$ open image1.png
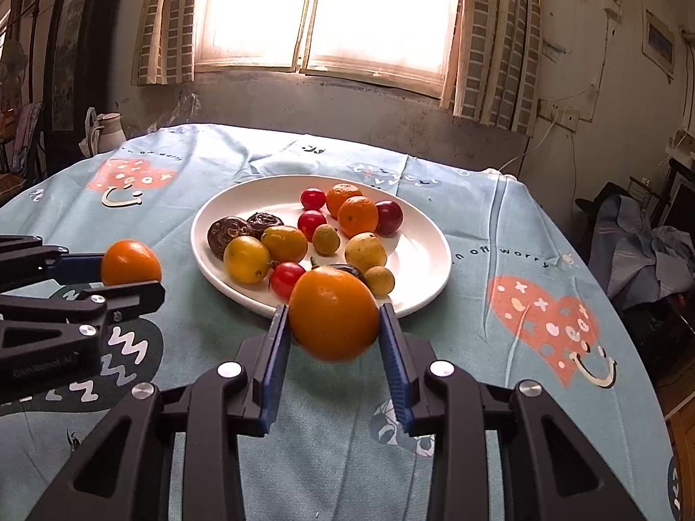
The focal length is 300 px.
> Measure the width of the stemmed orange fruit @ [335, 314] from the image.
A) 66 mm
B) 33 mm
B)
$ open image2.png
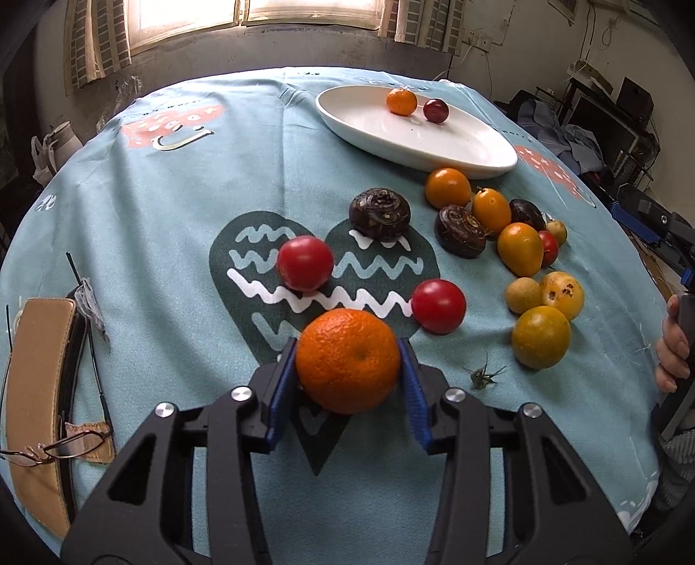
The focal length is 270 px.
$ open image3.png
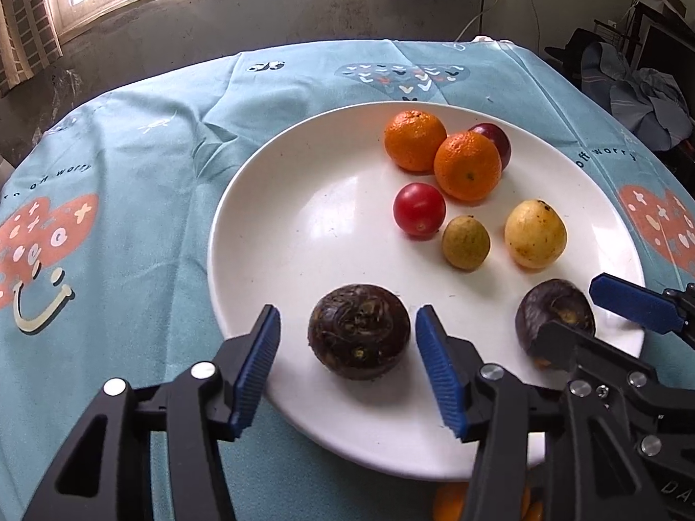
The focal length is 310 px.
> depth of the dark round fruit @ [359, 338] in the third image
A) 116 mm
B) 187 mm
A)
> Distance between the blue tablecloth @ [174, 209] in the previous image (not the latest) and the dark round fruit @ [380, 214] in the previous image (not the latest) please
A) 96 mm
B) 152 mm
B)
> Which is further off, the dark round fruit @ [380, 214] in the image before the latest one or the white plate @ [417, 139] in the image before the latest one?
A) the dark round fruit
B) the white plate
B)
